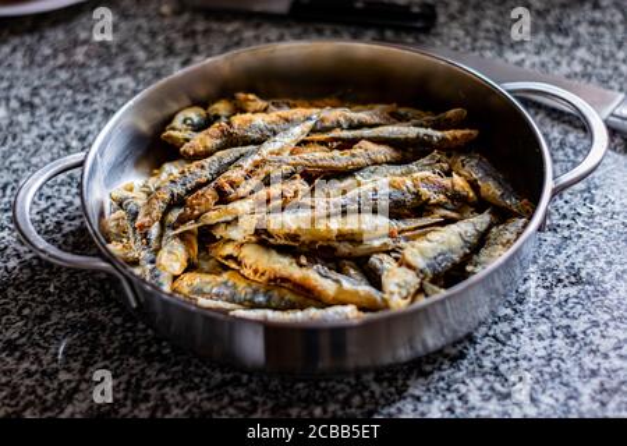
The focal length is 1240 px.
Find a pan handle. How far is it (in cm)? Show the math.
Pixel: (43, 244)
Endpoints: (28, 177), (131, 307)
Size in pixels = sqrt((131 - 28)^2 + (307 - 177)^2) = 166 px
Actual size: about 8.5 cm
Depth = focal length * actual size / size in pixels = 1240 * 8.5 / 166 = 63.5 cm
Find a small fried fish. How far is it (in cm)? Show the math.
Pixel: (276, 126)
Endpoints: (181, 148), (388, 112)
Size in pixels = sqrt((388 - 181)^2 + (148 - 112)^2) = 210 px
Actual size: about 12.2 cm
Depth = focal length * actual size / size in pixels = 1240 * 12.2 / 210 = 72.0 cm
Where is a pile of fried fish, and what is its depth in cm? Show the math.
Pixel: (312, 206)
Endpoints: (103, 223), (530, 202)
Size in pixels = sqrt((530 - 103)^2 + (223 - 202)^2) = 428 px
Actual size: about 23.0 cm
Depth = focal length * actual size / size in pixels = 1240 * 23.0 / 428 = 66.6 cm
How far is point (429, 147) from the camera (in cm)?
71.8
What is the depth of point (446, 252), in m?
0.642
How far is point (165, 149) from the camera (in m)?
0.763
